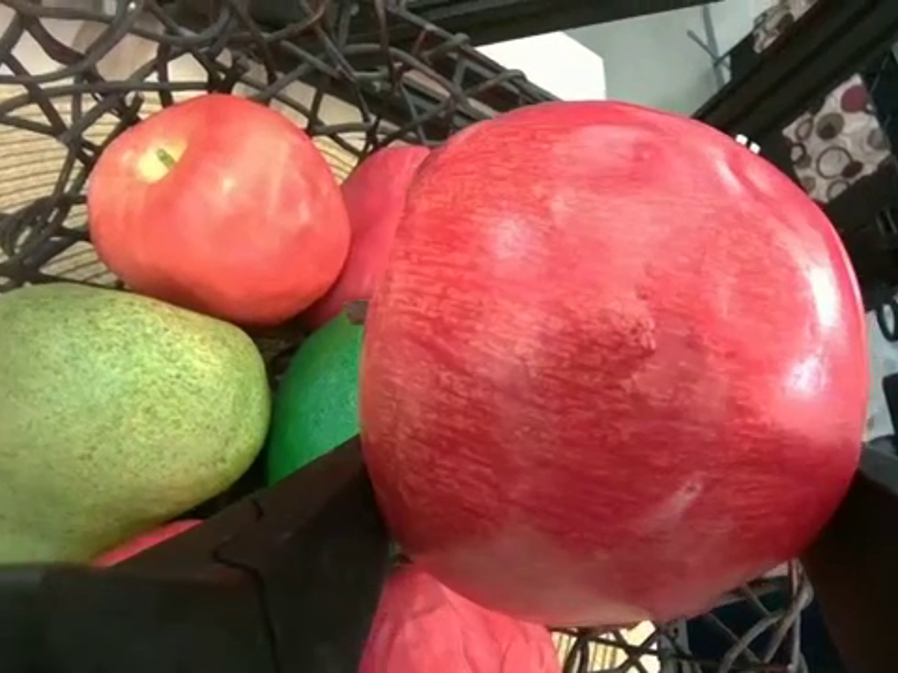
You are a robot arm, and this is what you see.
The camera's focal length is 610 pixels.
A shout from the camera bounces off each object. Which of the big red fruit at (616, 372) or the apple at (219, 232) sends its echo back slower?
the apple
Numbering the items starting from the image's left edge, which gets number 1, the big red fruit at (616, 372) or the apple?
the apple
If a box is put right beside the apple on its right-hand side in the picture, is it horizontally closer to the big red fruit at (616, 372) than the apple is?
yes
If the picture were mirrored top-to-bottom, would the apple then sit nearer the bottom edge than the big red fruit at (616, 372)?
yes
